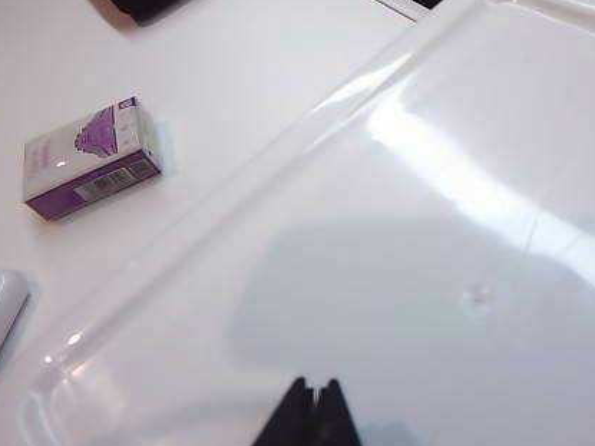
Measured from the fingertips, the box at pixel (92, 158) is 33.9 cm away.
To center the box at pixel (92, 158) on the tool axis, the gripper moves 16.8 cm left and 12.6 cm down.
